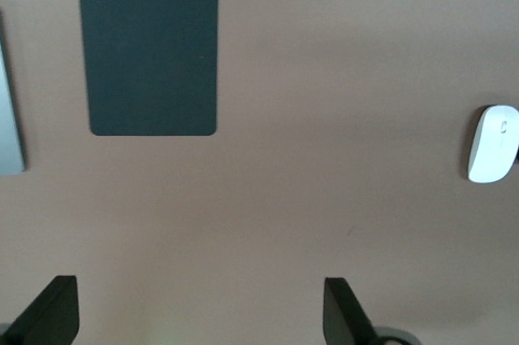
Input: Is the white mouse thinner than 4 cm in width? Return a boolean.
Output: false
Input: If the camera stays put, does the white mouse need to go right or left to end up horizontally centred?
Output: left
